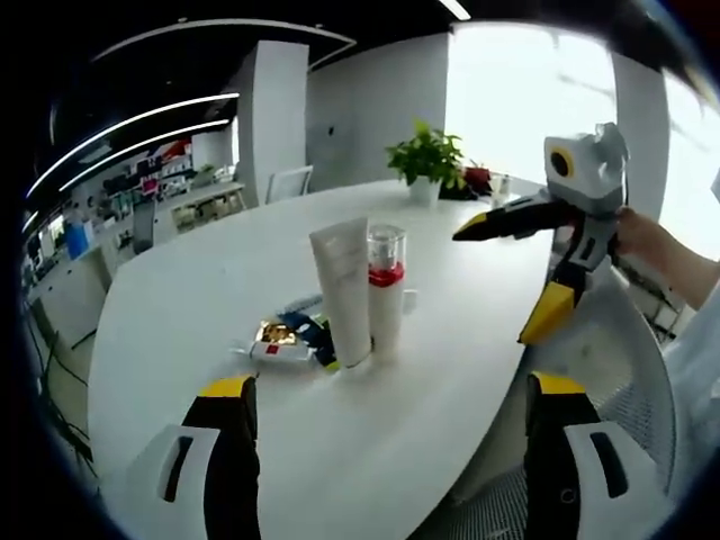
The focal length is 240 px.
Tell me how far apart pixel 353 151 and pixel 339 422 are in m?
3.004

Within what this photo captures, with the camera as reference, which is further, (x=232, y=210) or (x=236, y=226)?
(x=232, y=210)

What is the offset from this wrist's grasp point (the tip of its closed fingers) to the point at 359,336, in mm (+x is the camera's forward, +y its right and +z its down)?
(109, -21, 10)

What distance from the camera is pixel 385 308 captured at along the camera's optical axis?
0.803ft

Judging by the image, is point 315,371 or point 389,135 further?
point 389,135

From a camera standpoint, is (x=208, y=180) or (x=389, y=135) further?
(x=208, y=180)

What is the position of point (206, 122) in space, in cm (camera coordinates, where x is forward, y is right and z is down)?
(323.6, -381.2, -333.8)

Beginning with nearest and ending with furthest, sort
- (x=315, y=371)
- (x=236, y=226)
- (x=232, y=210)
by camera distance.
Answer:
(x=315, y=371)
(x=236, y=226)
(x=232, y=210)

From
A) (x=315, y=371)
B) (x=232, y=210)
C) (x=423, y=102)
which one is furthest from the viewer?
(x=232, y=210)

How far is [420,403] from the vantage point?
242 millimetres

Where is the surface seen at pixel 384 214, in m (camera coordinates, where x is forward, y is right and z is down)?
(0.857, 0.005, -0.229)

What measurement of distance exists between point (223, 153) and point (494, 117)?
17.323 feet

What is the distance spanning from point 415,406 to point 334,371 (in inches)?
4.28

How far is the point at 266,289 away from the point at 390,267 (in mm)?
305

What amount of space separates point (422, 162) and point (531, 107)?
1704 millimetres

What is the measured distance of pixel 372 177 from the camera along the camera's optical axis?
2719 mm

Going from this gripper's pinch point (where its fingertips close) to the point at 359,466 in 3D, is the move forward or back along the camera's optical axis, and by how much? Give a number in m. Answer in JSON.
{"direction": "forward", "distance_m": 0.051}

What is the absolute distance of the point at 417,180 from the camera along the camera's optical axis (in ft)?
3.154

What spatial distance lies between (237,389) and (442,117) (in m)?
2.630

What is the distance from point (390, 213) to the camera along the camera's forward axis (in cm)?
87.0

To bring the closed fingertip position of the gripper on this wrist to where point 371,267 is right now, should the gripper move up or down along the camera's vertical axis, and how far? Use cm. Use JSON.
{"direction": "up", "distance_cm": 6.0}

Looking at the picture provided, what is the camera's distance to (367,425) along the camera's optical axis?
0.216m

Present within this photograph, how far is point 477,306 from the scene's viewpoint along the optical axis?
1.297ft

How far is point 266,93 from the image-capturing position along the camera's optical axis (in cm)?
173.7

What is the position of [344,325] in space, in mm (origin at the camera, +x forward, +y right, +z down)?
(215, -35, 45)

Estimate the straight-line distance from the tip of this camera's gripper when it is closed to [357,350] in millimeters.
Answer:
120

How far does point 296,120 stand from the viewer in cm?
220.5
